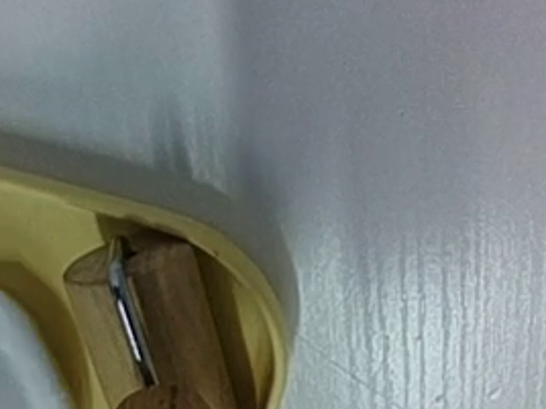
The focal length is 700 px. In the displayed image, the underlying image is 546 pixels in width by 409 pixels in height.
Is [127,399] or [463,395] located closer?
[127,399]

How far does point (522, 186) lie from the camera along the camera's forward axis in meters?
0.145

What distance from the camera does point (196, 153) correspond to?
160 millimetres

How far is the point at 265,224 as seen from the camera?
0.531 ft

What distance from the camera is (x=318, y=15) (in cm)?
14.3

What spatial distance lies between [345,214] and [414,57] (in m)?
0.038

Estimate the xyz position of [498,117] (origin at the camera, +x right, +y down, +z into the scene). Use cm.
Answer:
(4.7, -1.9, 14.1)

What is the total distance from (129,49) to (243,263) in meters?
0.055

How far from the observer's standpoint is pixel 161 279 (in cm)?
14.1

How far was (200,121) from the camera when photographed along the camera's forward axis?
15.7 centimetres

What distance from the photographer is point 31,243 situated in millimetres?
178

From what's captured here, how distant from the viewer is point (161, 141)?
0.528ft

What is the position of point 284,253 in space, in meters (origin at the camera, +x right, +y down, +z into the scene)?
(0.003, 0.011, 0.163)

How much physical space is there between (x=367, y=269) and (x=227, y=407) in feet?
0.147

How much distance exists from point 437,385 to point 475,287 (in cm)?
2.8

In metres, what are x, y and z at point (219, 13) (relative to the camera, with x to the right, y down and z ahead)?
(-0.011, -0.041, 0.148)

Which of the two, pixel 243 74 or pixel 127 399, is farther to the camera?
pixel 243 74

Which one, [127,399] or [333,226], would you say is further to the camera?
[333,226]

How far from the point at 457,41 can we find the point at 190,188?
0.069 meters

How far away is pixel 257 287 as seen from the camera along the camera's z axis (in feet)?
0.514

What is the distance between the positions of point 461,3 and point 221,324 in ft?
0.297
